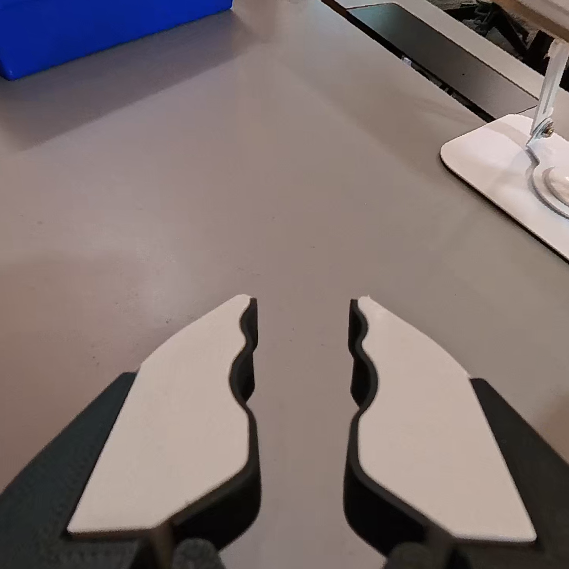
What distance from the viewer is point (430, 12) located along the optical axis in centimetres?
61.9

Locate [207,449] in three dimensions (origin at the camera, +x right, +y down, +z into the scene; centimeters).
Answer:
(-1.4, 3.1, 7.5)

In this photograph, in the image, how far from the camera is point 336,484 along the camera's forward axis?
0.20 m

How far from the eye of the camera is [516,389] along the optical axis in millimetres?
250

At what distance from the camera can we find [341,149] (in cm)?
38.0

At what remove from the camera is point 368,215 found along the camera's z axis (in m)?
0.33

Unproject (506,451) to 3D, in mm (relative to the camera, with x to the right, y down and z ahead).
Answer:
(41, 31, 72)

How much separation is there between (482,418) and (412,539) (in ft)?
0.10

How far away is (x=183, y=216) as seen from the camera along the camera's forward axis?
0.30 meters

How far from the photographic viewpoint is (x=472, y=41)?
582mm

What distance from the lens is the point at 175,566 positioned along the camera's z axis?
5.6 centimetres

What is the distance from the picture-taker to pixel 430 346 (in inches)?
4.02

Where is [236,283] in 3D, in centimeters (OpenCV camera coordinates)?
(-2.9, 0.2, 27.1)
